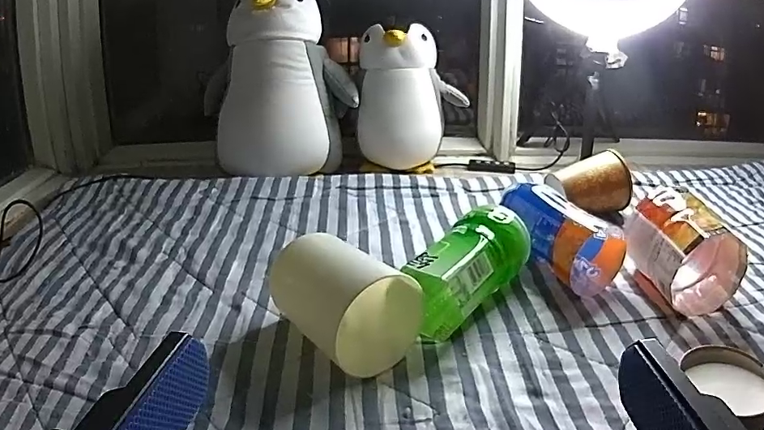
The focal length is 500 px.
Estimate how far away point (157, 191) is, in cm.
58.2
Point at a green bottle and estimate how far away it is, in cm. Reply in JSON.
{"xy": [481, 253], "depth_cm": 36.2}
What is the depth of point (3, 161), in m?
0.586
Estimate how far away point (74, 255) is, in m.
0.435
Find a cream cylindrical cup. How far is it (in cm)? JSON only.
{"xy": [360, 308], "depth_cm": 29.1}
